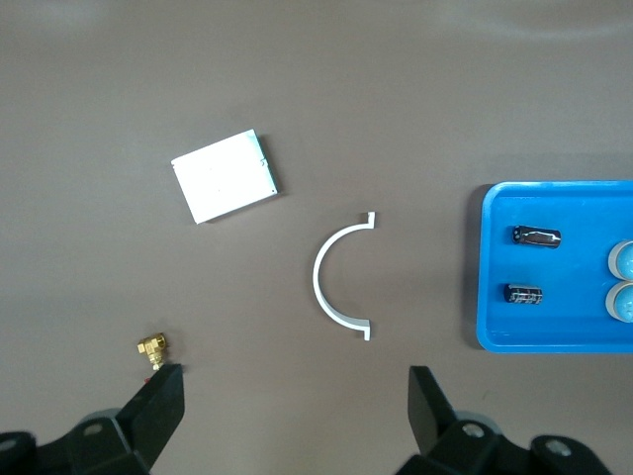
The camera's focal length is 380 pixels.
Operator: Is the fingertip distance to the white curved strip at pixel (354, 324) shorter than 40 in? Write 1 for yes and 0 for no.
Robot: 1
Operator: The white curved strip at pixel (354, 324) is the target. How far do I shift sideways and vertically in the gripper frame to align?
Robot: 2.5 in right / 4.1 in down
